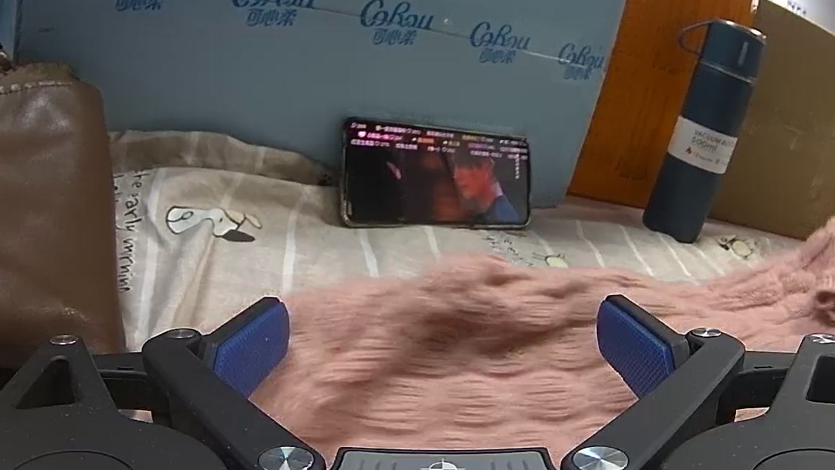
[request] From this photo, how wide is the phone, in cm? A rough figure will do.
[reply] 7
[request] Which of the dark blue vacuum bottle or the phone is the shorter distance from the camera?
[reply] phone
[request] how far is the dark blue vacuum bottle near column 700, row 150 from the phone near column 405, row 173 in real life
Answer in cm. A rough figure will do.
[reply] 29
